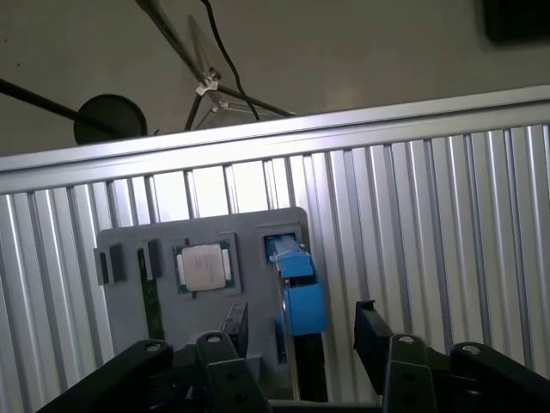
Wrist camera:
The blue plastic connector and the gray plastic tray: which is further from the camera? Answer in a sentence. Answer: From the camera's viewpoint, the farther of the blue plastic connector and the gray plastic tray is the gray plastic tray.
